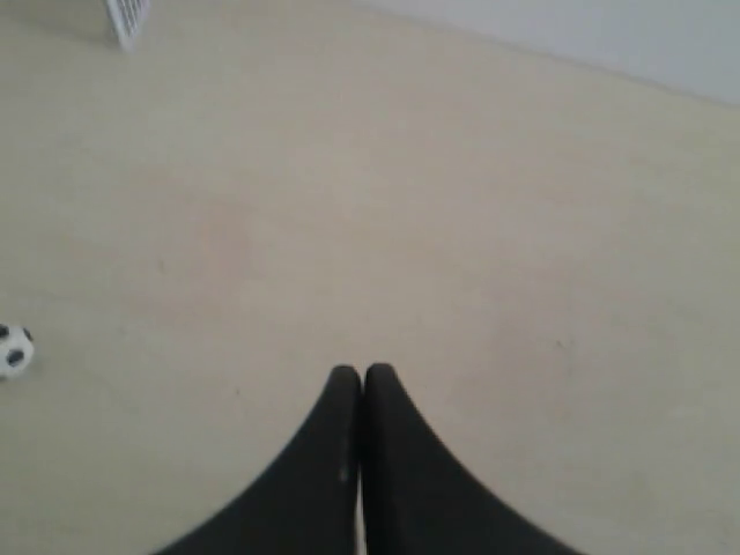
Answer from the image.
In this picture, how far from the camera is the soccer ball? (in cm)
35.6
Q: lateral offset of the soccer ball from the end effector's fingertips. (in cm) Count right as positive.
-21.2
